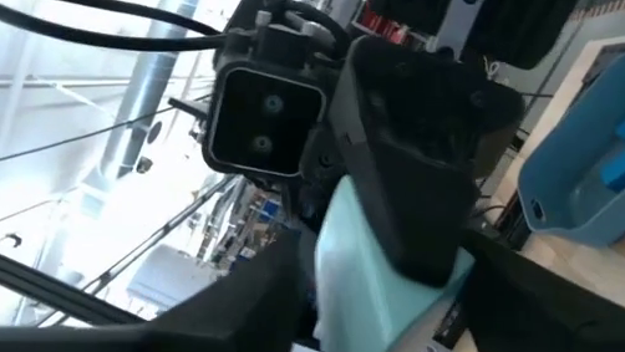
### Check the photo: how much farther is the point at [21, 46] than the point at [564, 205]?
The point at [21, 46] sits 222 cm further back.

### hey which is further back, the point at [461, 282] or the point at [135, 133]
Probably the point at [135, 133].

### From the camera, how far is the point at [112, 223]?
Around 404 cm.

### Depth reading at the point at [84, 258]?
I'd say 391 cm.

### what depth is the point at [150, 187] at
Estimated at 427 cm.

